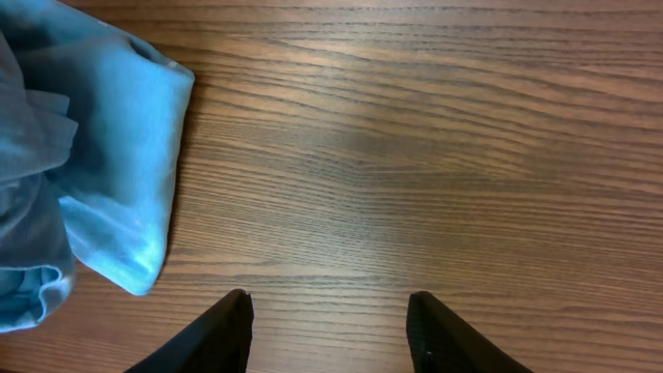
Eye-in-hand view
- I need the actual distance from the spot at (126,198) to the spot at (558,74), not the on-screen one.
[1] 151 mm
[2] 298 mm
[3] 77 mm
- [2]
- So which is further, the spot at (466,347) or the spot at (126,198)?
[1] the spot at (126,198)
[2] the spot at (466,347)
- [1]
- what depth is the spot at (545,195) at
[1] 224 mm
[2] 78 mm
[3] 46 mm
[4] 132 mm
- [1]
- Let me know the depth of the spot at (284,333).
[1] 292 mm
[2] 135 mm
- [1]
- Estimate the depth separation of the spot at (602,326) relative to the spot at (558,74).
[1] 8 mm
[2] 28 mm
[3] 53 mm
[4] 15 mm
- [3]
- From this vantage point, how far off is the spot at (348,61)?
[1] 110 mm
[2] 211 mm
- [2]
